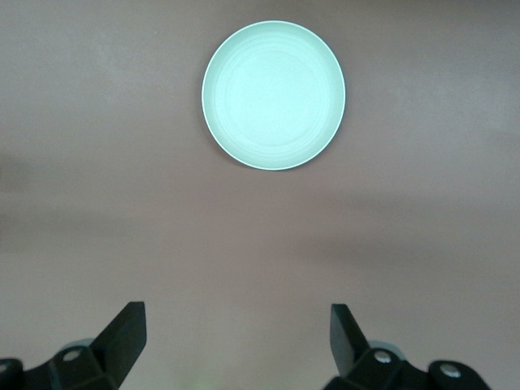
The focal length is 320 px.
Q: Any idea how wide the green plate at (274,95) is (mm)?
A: 225 millimeters, roughly.
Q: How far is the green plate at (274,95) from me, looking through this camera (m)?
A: I'd estimate 0.510 meters.
